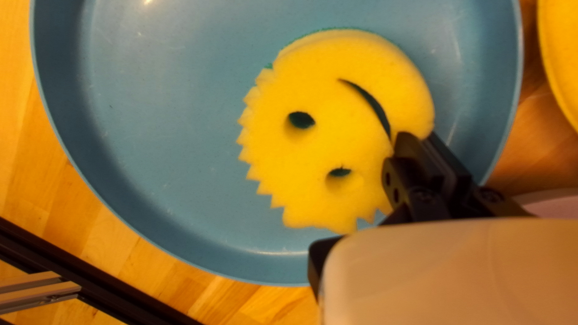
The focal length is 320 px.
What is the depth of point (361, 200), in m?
0.167
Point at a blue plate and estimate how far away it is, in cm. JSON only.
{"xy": [149, 64], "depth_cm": 18.7}
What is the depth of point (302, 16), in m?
0.164
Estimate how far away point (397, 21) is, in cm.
16.0
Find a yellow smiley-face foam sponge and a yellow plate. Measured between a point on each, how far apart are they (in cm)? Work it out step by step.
Yellow smiley-face foam sponge: pixel (314, 140), depth ≈ 15.8 cm
Yellow plate: pixel (557, 20), depth ≈ 14.8 cm
Offset across the image ≈ 12.5 cm
Depth offset = 15.8 − 14.8 = 1.0 cm
Total distance = √(offset across the image² + depth offset²) = √(12.5² + 1.0²) = 12.5 cm
